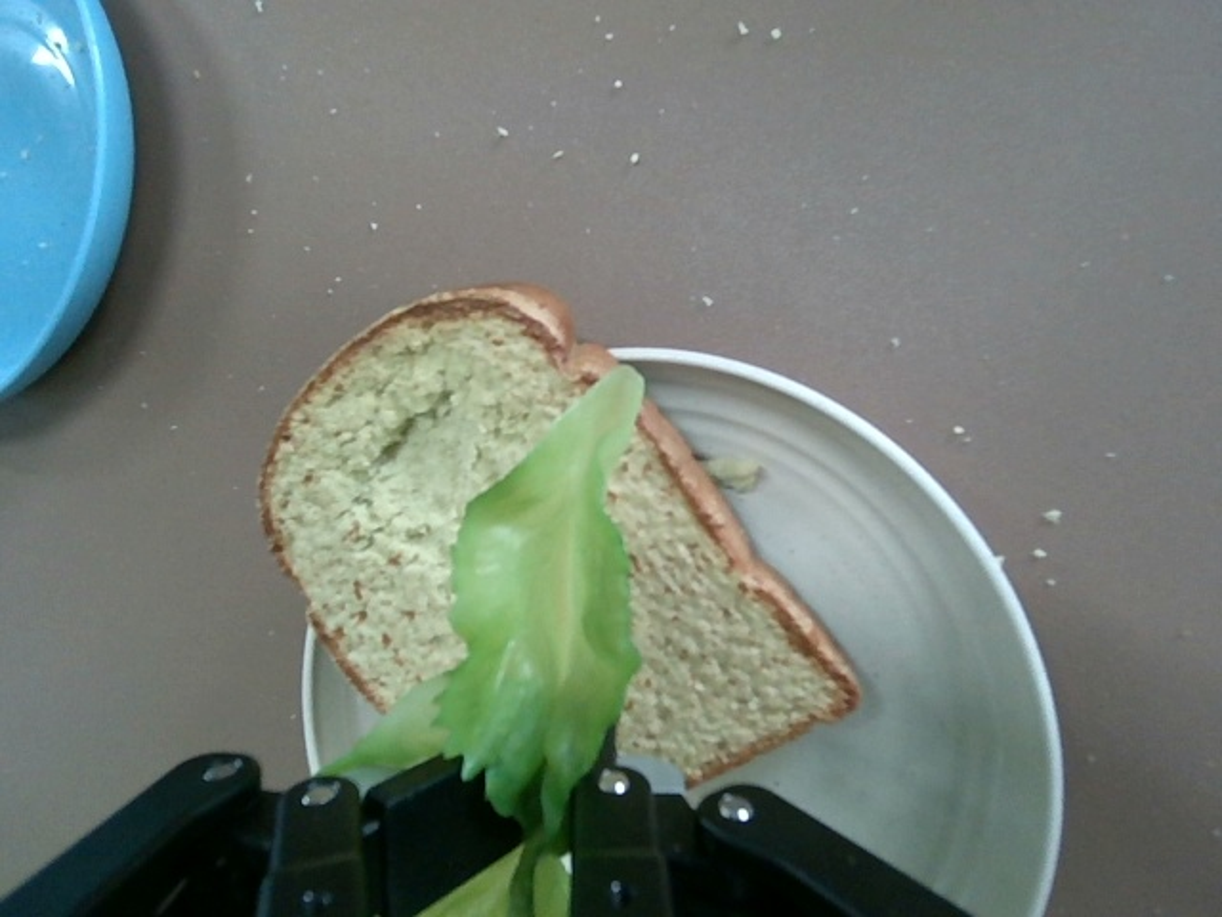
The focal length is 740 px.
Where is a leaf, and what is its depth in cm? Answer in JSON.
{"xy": [531, 702], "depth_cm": 13.0}
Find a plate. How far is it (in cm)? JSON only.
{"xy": [940, 774], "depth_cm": 17.5}
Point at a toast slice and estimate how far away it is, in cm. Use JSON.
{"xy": [443, 392], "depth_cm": 17.7}
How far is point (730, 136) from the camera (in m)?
0.198
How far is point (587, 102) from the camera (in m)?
0.211
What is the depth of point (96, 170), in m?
0.247
